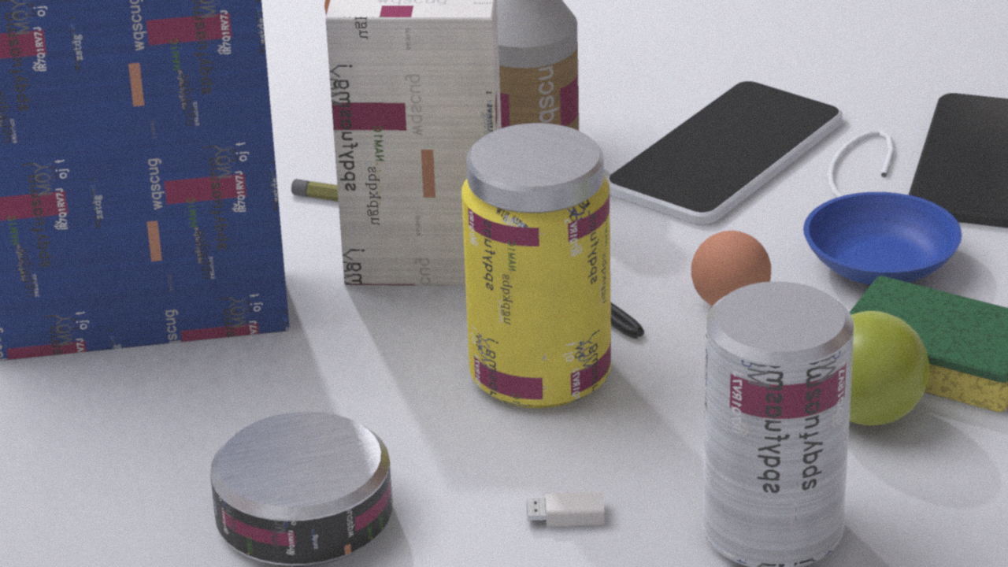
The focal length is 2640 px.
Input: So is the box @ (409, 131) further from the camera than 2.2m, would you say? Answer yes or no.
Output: No
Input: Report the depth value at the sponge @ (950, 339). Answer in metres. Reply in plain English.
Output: 1.34m from the camera.
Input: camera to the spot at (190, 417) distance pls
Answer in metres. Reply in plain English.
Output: It's roughly 1.34m from the lens.
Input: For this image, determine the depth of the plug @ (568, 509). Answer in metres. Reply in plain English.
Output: Approximately 1.25m.
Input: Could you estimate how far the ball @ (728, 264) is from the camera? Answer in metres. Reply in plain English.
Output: 1.38m or so.
